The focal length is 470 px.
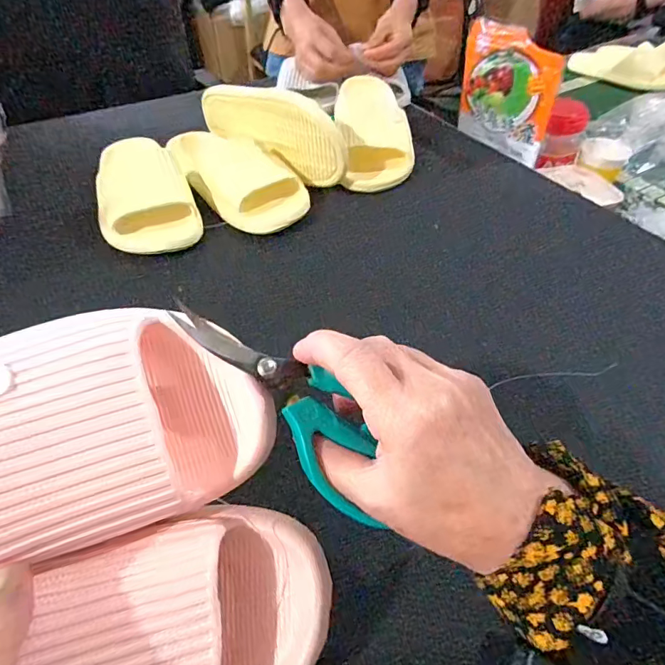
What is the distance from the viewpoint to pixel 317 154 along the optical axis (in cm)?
55.2

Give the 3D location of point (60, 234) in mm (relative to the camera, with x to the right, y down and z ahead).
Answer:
(-317, -114, 544)

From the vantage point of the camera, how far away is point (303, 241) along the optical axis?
0.57 metres

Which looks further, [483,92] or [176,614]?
[483,92]

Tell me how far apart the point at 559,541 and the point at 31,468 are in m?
0.21

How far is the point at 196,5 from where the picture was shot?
2237mm

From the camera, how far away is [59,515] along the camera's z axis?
0.18 meters

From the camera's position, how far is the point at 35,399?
187 mm

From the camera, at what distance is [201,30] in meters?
2.27

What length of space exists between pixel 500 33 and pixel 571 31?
145.9cm

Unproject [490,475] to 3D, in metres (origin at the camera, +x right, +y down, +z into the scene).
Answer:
(0.068, 0.061, 0.199)

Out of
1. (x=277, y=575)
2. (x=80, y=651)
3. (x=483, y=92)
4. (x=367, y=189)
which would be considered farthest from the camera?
(x=483, y=92)

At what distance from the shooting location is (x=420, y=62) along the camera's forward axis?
39.94 inches

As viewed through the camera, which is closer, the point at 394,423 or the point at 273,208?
the point at 394,423

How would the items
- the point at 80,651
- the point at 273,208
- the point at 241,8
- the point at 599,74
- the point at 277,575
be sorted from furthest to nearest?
the point at 241,8
the point at 599,74
the point at 273,208
the point at 277,575
the point at 80,651

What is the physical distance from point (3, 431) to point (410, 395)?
0.519 ft

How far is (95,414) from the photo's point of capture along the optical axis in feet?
0.64

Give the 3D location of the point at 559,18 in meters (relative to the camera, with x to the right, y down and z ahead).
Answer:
(0.851, -1.180, 1.751)

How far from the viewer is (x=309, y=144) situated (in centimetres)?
55.1

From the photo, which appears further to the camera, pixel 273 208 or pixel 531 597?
pixel 273 208

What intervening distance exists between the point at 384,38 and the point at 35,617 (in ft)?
2.69

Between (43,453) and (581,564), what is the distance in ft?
0.73

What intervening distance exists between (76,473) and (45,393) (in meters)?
0.04
